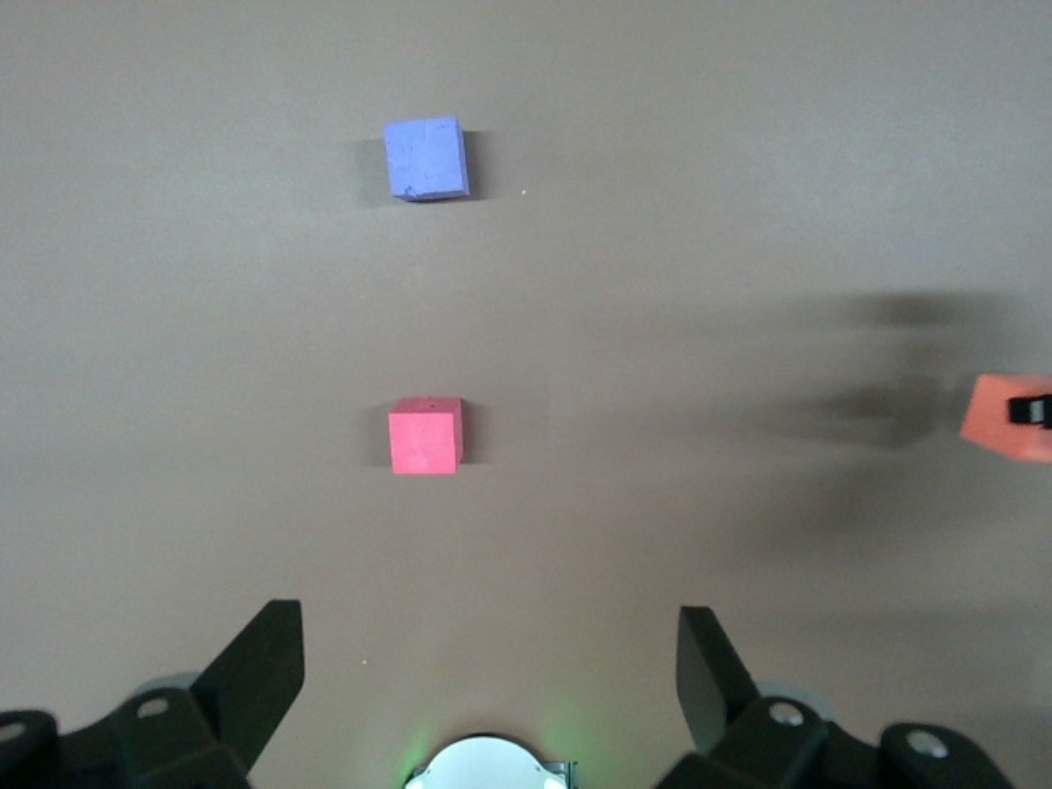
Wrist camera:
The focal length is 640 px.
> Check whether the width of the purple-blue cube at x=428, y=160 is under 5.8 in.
Yes
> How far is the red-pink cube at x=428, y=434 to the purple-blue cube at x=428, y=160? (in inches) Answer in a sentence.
A string stretched from the red-pink cube at x=428, y=434 to the purple-blue cube at x=428, y=160 would measure 9.4 in.
